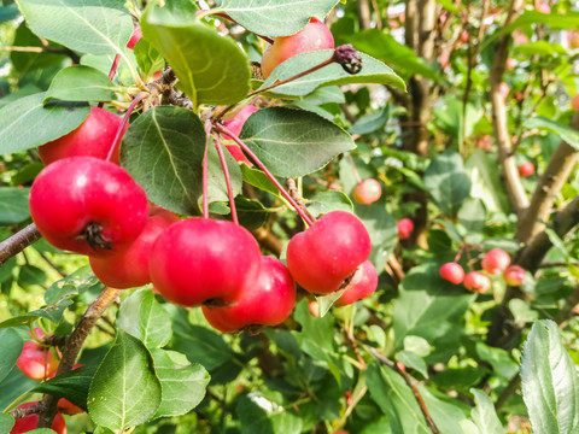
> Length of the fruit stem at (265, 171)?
Around 3.9 cm.
